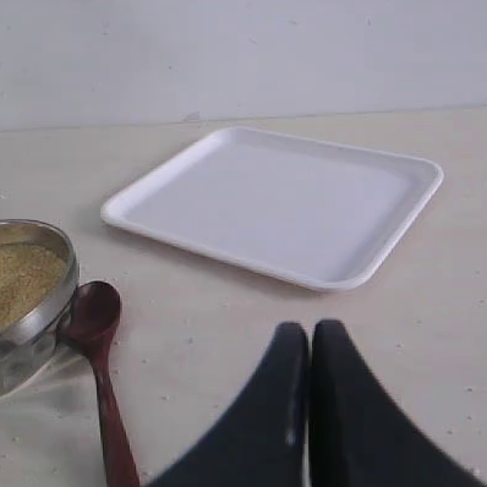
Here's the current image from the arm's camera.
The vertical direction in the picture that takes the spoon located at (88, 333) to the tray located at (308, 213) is up.
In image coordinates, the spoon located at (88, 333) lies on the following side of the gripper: left.
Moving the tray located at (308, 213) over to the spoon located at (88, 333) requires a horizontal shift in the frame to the left.
